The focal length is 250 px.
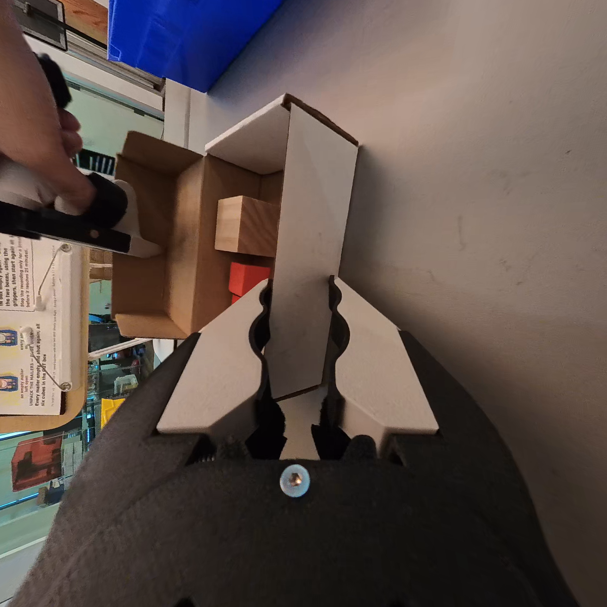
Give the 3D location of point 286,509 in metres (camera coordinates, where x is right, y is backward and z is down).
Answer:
(-0.003, -0.046, 0.037)

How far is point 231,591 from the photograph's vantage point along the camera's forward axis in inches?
1.50

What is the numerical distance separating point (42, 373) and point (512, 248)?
520mm

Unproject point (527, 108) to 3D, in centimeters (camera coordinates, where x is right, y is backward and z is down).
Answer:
(8.2, -9.3, -7.1)

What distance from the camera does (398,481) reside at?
0.164ft

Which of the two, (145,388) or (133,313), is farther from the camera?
(133,313)

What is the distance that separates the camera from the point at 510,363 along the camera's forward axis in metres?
0.096

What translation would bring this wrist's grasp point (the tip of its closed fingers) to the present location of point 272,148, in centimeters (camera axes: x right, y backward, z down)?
(-1.9, -0.9, -8.4)

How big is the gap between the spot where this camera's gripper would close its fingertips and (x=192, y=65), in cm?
30.5

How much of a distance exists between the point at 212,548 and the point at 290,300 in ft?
0.337

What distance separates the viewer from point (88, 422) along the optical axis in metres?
3.350

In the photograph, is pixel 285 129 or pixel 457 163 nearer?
pixel 457 163

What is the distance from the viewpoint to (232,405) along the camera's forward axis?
0.223 ft

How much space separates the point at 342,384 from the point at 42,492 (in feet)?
13.329

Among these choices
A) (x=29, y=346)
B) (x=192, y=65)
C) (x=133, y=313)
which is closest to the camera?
(x=133, y=313)

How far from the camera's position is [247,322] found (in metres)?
0.099

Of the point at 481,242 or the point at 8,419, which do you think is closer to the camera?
the point at 481,242

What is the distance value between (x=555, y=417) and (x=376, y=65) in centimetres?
18.4

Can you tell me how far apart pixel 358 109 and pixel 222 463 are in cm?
18.4

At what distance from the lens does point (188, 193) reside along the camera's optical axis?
21.7 centimetres

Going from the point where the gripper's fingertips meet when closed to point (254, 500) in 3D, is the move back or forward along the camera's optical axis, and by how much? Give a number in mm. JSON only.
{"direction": "back", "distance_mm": 105}

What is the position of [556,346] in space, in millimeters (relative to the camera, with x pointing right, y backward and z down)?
(86, -87, 14)

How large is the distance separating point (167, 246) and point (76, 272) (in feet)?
0.581

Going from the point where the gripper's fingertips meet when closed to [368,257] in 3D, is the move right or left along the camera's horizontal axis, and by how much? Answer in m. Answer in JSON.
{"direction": "right", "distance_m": 0.038}

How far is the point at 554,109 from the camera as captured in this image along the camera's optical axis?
0.087 metres

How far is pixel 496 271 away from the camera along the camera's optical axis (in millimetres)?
100

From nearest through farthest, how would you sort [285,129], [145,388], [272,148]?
[145,388] → [285,129] → [272,148]
